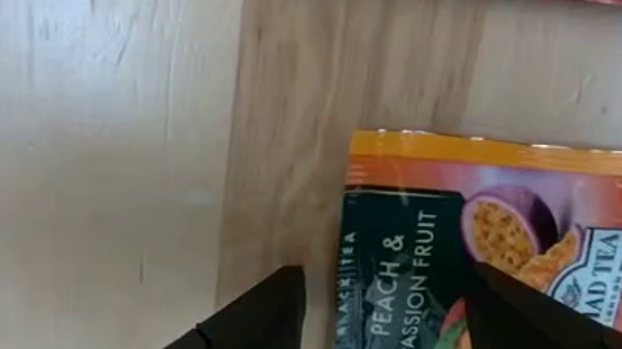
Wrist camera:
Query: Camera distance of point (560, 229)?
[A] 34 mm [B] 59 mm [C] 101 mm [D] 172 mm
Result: [C] 101 mm
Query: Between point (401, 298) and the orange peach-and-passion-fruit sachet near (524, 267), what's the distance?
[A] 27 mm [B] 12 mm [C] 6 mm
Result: [A] 27 mm
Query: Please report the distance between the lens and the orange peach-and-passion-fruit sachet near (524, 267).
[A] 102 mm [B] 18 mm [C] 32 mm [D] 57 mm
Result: [A] 102 mm
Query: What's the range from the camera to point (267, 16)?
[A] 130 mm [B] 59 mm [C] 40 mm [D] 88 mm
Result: [D] 88 mm
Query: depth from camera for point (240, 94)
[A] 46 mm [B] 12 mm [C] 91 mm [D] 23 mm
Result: [C] 91 mm
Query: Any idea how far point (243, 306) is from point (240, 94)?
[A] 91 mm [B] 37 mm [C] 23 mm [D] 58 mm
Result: [B] 37 mm
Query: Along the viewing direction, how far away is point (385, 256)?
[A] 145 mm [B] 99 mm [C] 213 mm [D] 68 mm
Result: [B] 99 mm
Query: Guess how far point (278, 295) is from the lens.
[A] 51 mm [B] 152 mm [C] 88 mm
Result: [C] 88 mm
